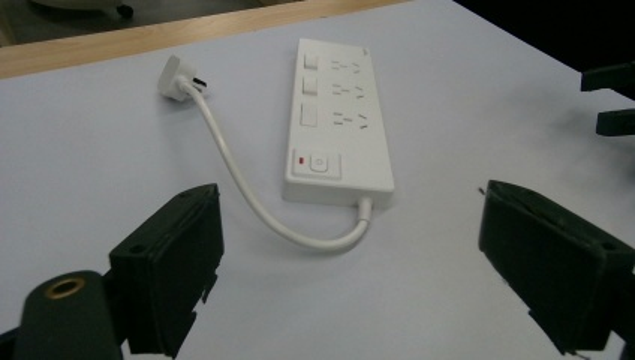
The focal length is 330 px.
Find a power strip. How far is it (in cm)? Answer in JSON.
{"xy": [337, 171], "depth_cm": 25.3}
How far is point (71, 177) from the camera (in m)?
0.244
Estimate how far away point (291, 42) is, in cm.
41.3
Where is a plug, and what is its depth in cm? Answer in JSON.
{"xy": [177, 72], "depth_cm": 28.6}
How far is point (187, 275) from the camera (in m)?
0.076
